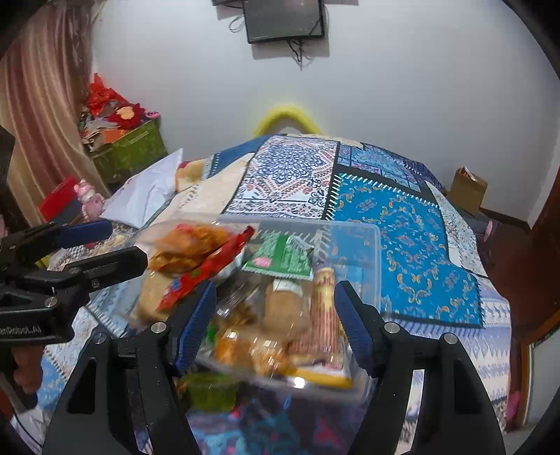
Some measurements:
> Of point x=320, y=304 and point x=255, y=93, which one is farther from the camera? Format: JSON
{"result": "point x=255, y=93"}
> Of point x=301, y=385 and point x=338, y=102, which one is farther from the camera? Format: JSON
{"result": "point x=338, y=102"}
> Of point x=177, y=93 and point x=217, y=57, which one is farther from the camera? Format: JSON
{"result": "point x=177, y=93"}
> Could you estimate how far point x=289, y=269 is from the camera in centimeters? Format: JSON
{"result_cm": 18.1}
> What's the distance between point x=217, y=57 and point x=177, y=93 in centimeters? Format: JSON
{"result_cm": 39.8}
